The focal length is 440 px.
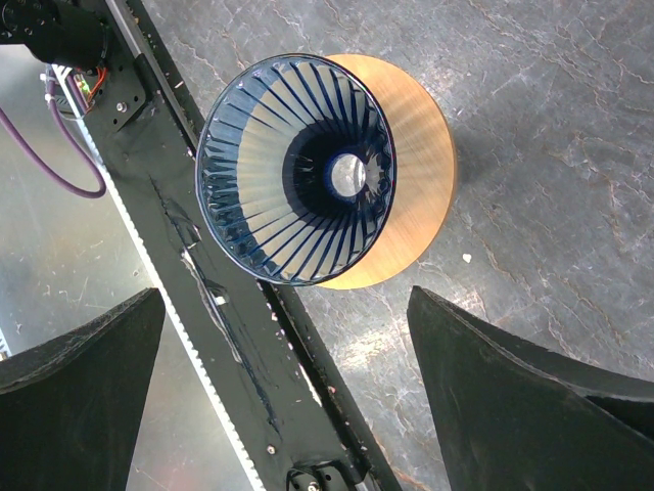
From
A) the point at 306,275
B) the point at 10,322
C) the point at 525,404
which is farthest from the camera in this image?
the point at 10,322

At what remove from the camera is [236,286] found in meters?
0.444

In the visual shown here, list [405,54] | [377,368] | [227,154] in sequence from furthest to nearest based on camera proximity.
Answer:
[377,368], [405,54], [227,154]

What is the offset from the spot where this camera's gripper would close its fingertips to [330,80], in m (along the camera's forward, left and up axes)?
(0.031, -0.016, 0.085)

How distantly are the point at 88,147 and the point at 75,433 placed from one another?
508 millimetres

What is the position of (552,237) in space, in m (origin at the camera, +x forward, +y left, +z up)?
(0.326, -0.159, 0.005)

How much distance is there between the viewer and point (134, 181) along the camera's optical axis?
1.571 feet

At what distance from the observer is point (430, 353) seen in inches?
5.16

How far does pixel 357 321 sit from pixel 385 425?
96 millimetres

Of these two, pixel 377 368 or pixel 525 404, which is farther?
pixel 377 368

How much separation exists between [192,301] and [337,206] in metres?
0.282

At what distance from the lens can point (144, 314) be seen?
0.126m

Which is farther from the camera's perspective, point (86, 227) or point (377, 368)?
point (86, 227)

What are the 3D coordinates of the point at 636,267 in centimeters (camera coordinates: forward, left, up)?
(30.9, -20.5, -1.5)

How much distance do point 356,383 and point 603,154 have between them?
0.860ft

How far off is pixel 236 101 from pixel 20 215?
0.539 meters

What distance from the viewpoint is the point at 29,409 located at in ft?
0.227

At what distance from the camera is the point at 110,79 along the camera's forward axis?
46.7cm

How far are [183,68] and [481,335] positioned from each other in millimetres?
430

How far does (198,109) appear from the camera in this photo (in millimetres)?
440

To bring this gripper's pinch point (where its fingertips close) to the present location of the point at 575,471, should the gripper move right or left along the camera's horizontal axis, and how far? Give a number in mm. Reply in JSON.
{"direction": "right", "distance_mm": 51}

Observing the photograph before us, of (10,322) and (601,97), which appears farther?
(10,322)

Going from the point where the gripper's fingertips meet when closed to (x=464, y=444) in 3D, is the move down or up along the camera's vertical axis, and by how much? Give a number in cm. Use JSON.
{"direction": "down", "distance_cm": 2.9}

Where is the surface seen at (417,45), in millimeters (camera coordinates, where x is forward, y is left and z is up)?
(345, -69, 154)

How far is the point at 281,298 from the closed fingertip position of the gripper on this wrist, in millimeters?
292

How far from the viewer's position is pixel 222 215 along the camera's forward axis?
0.700ft

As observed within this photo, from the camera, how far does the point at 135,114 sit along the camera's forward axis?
461 mm
